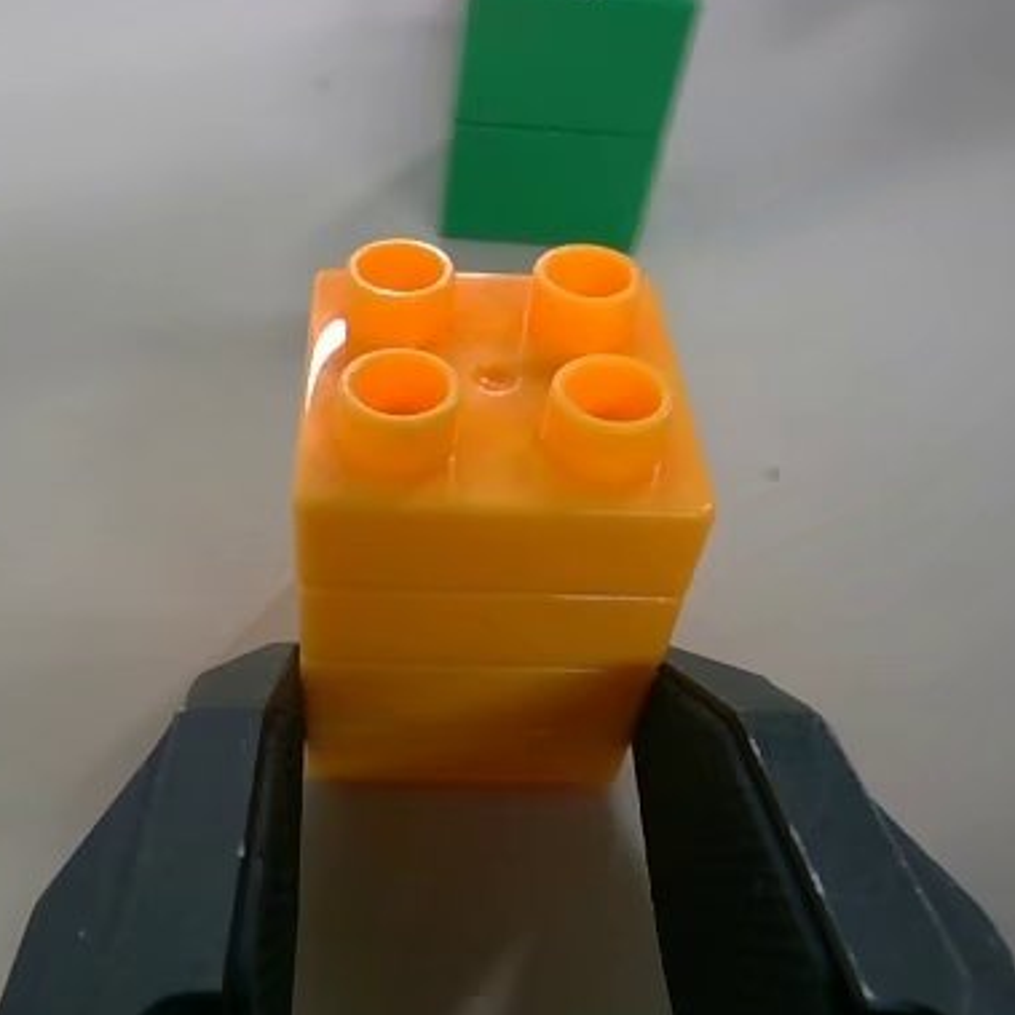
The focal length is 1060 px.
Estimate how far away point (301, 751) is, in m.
0.099
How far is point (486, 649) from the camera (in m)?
0.094
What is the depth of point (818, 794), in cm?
7.1
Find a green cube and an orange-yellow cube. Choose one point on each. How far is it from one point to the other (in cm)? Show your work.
Green cube: at (569, 100), depth: about 15.2 cm
Orange-yellow cube: at (502, 502), depth: about 8.2 cm
Difference in the image plane: about 6.8 cm
Depth difference = 15.2 - 8.2 = 7.0 cm
Straight-line distance = sqrt(difference in the image plane^2 + depth difference^2) = sqrt(6.8^2 + 7.0^2) = 9.8 cm
